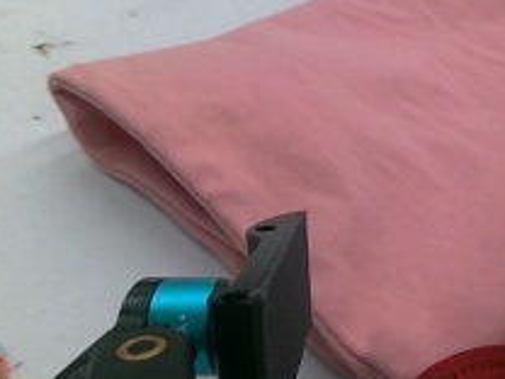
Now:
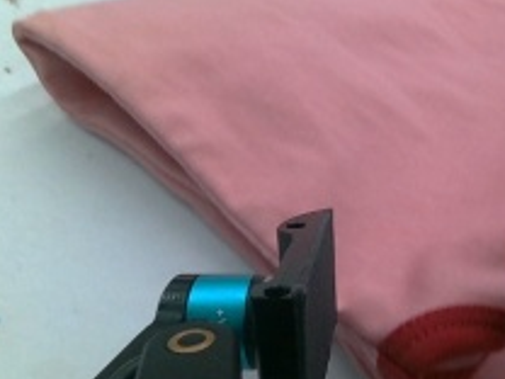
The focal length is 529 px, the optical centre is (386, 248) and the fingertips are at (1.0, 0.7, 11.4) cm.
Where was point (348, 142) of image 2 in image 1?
[369, 191]
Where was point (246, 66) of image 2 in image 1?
[272, 118]
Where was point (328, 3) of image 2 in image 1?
[345, 59]
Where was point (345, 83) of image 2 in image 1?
[362, 135]
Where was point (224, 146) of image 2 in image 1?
[251, 195]
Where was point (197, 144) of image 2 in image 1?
[225, 192]
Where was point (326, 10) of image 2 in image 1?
[343, 66]
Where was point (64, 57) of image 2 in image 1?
[98, 106]
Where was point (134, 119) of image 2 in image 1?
[163, 167]
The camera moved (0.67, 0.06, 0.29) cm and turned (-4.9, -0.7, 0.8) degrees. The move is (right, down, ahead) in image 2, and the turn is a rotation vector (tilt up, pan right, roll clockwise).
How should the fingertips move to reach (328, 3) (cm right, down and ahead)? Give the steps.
Match in image 1: (345, 59)
Lens distortion: small
Corrected for the turn = (345, 59) rotated by (4.9, 0.7, -0.8) degrees = (347, 7)
Shift in x = 347 - 328 = 19 px
Pixels from centre = 347 - 386 = -39 px
Depth = (focal length × move right - pixels from centre × move ahead) / shift = (529 × 0.67 - (-39) × 0.29) / 19 = (354.43 - (-11.31)) / 19 = 365.74 / 19 = 19.2 cm
Right of the camera = (x - centre x) × depth / focal length = (328 - 386) × 19.2 / 529 = -2.1 cm
Down from the camera = (y - centre y) × depth / focal length = (3 - 248) × 19.2 / 529 = -8.9 cm
From the fingertips = (right, down, depth) - fingertips = (-2.1, -8.9, 19.2) - (1.0, 0.7, 11.4) = (-3.1, -9.6, 7.8) cm
Would closing now pinch that exact spot? no
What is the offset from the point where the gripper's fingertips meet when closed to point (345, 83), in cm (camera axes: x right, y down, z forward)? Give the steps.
Match in image 1: (362, 135)
Lens distortion: small
Corrected for the turn = (362, 135) rotated by (4.9, 0.7, -0.8) degrees = (366, 87)
Shift in x = 366 - 345 = 21 px
Pixels from centre = 366 - 386 = -20 px
Depth = (focal length × move right - pixels from centre × move ahead) / shift = (529 × 0.67 - (-20) × 0.29) / 21 = (354.43 - (-5.8)) / 21 = 360.23 / 21 = 17.2 cm
Right of the camera = (x - centre x) × depth / focal length = (345 - 386) × 17.2 / 529 = -1.3 cm
Down from the camera = (y - centre y) × depth / focal length = (83 - 248) × 17.2 / 529 = -5.4 cm
From the fingertips = (right, down, depth) - fingertips = (-1.3, -5.4, 17.2) - (1.0, 0.7, 11.4) = (-2.3, -6.1, 5.8) cm
Would closing now pinch that exact spot? no
